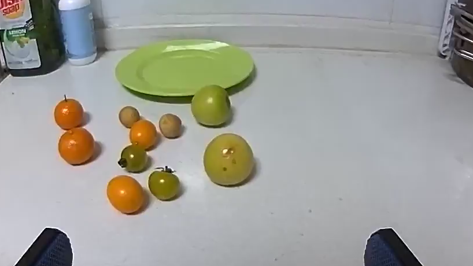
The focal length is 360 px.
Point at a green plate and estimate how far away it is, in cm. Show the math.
Position in the image: (176, 67)
Edges: (116, 67), (253, 67)
Span in the image = 253 - 116 = 137 px
Real span ≈ 22.1 cm
Depth = focal length · real span / span in the image = 360 · 22.1 / 137 = 58.1 cm
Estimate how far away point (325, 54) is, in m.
0.654
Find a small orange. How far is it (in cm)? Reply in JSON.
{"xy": [76, 145], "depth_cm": 36.4}
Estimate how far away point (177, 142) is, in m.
0.413
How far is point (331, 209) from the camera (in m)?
0.318
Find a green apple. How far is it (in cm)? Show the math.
Position in the image: (211, 100)
Edges: (210, 85), (210, 126)
Span in the image = 126 - 85 = 41 px
Real span ≈ 4.9 cm
Depth = focal length · real span / span in the image = 360 · 4.9 / 41 = 43.0 cm
